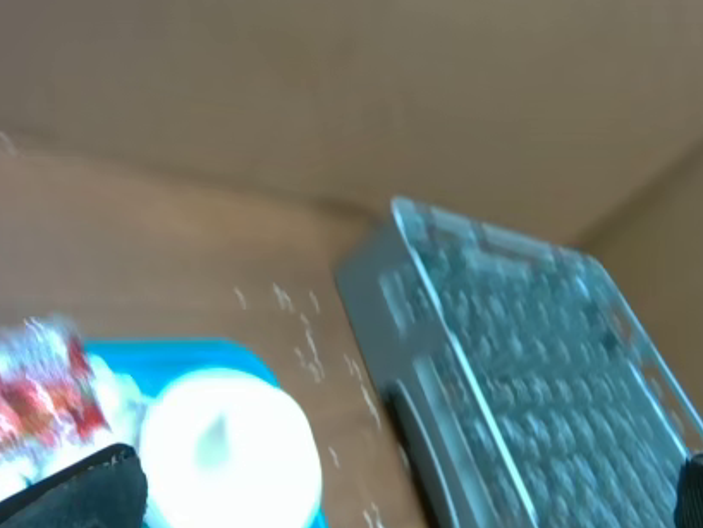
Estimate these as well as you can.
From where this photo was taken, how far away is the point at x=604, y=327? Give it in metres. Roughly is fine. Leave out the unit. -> 0.79
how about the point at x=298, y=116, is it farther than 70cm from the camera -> no
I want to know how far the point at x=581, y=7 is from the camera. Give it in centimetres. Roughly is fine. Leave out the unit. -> 53
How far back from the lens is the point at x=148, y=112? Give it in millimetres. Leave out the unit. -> 498
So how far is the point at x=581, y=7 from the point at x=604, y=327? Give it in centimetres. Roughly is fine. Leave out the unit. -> 46
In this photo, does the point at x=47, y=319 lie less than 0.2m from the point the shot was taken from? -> no
